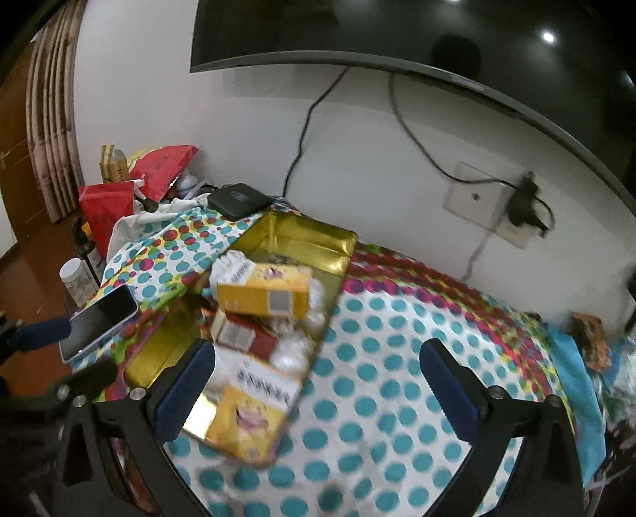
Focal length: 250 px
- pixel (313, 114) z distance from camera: 37 centimetres
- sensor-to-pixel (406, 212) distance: 40 centimetres
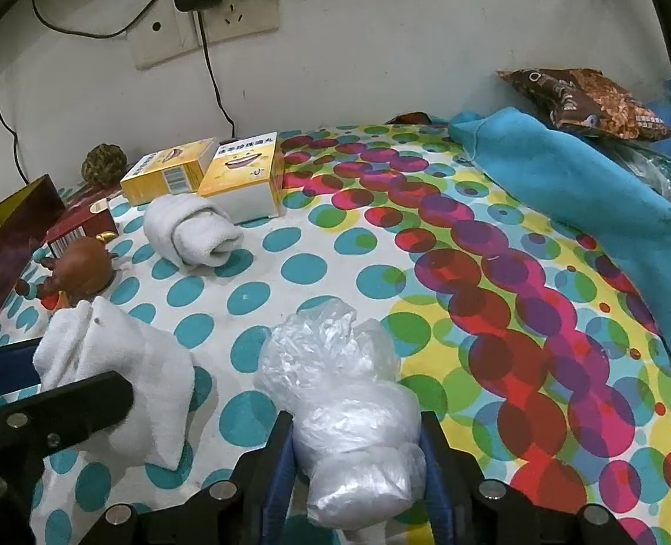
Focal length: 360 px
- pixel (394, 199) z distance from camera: 23 centimetres
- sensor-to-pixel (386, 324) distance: 16 centimetres
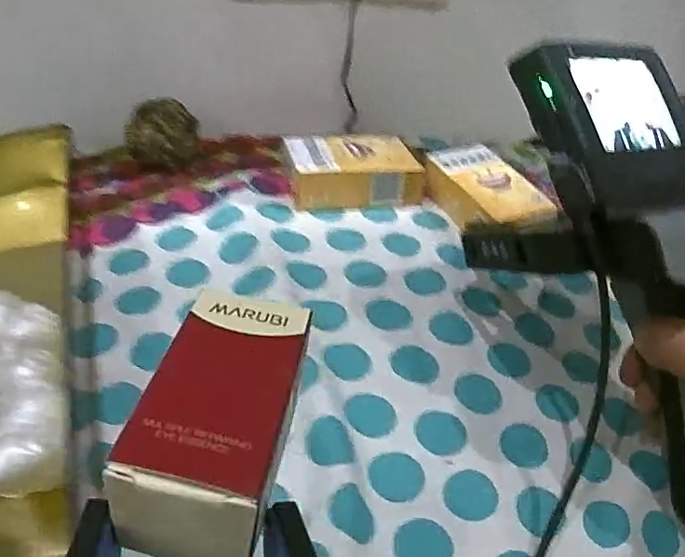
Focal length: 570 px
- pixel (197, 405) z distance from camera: 10 centimetres
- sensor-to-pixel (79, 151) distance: 42 centimetres
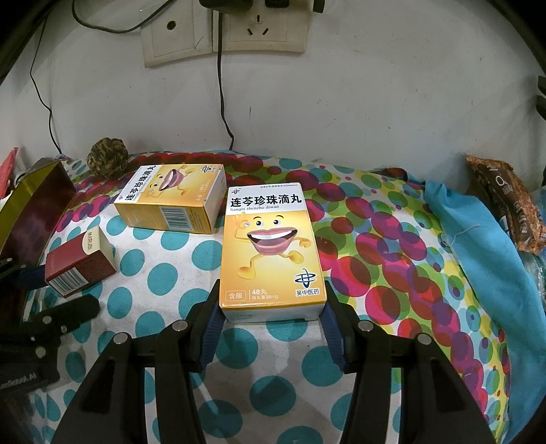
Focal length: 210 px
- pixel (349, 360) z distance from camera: 6 centimetres
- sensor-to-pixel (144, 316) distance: 11 centimetres
